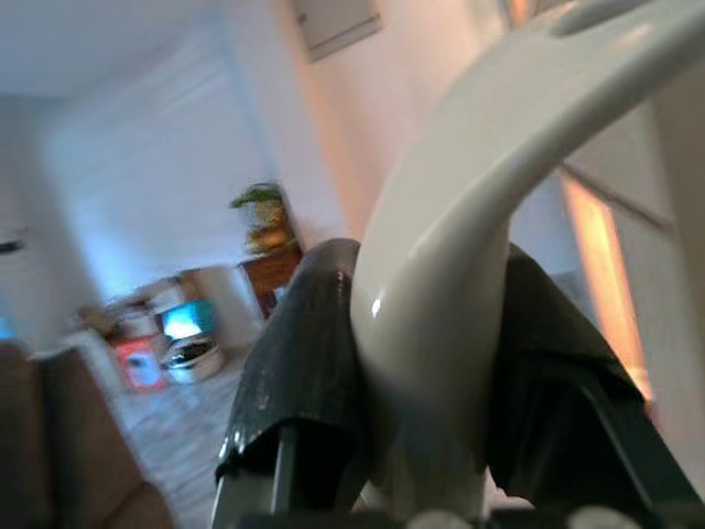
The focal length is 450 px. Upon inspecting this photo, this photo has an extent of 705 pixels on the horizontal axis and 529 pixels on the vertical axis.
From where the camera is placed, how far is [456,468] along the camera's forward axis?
0.219 ft

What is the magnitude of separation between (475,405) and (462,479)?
15 millimetres

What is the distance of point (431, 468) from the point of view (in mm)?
66

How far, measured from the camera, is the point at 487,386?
2.45 inches

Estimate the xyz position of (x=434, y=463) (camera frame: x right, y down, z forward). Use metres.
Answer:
(0.012, 0.030, 0.065)

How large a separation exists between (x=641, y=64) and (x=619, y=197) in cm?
93.9

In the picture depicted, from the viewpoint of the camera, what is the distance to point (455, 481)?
0.223 feet

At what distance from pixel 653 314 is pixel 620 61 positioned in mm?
914

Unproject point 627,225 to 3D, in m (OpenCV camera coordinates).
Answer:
(0.522, -0.064, 0.848)

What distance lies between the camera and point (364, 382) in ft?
0.199

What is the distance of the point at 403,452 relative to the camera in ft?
0.211

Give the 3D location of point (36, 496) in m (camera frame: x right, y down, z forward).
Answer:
(-0.565, 0.424, 0.802)

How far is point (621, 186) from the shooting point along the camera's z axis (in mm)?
834

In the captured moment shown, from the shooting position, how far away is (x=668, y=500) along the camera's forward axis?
65 millimetres

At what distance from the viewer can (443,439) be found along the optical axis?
0.207 ft
